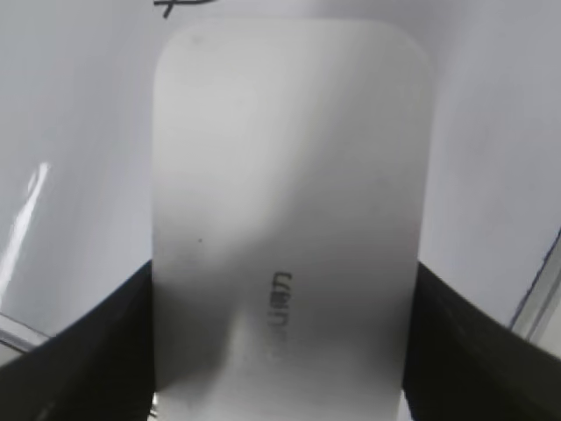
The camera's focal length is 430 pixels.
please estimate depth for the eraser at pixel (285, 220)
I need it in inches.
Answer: 3.7 inches
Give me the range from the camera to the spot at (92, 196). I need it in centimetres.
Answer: 30.7 centimetres
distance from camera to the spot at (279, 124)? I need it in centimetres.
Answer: 9.2 centimetres
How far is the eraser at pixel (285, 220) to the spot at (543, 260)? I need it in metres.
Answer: 0.254 metres
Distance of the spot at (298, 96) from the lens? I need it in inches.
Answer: 3.6 inches
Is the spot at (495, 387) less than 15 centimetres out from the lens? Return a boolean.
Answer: true
